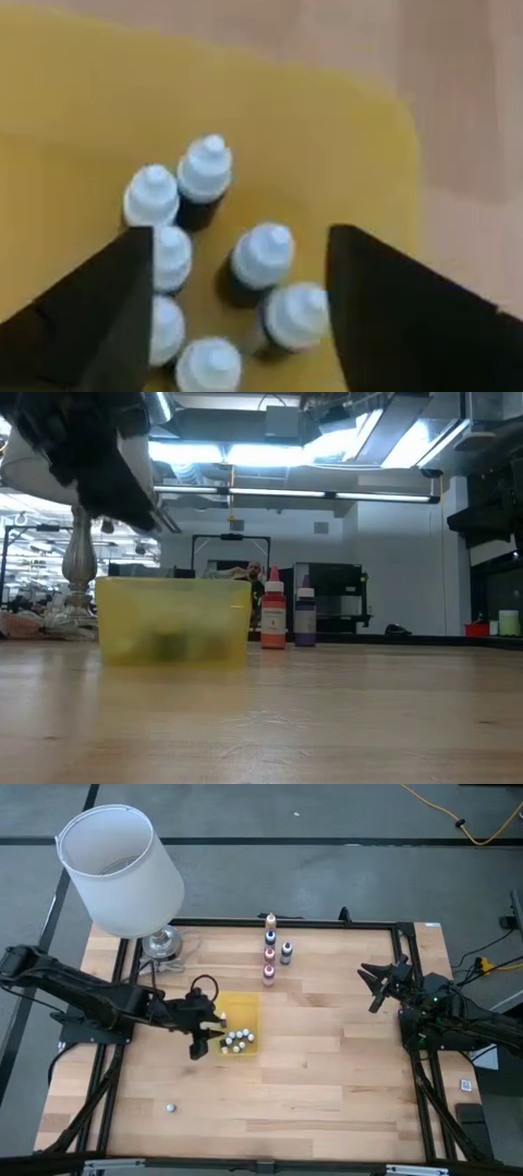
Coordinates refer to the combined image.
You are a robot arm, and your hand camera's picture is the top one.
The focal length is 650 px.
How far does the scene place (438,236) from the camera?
0.269 metres

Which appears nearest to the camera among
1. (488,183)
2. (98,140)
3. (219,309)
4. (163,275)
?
(163,275)

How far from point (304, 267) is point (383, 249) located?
148 mm

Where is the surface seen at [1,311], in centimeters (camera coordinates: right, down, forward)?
(-8.8, 3.9, 21.1)

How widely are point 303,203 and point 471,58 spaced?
4.79 inches

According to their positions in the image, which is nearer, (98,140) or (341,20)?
(98,140)

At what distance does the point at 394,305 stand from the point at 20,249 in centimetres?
17.3

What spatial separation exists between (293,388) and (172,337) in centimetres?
5.8

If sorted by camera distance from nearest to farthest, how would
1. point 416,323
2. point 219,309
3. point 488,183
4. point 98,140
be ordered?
point 416,323
point 219,309
point 98,140
point 488,183

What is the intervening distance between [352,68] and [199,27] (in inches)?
2.83

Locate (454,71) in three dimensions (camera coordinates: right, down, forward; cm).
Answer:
(8.8, -5.9, 31.0)

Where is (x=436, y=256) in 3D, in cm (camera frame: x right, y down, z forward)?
(6.7, 2.3, 26.5)

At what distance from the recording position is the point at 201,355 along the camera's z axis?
0.597 ft

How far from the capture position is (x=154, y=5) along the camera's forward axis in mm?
286

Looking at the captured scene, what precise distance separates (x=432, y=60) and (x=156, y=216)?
17.9cm

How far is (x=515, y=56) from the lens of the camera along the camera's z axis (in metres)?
0.324

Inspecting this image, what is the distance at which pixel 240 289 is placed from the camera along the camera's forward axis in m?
0.218

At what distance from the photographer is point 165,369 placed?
210mm

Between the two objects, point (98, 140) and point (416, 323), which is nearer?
point (416, 323)

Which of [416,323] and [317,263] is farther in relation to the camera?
[317,263]

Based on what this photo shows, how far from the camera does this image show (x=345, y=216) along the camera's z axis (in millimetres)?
261

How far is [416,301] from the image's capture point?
3.25 inches

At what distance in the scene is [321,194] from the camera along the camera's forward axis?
0.262 m
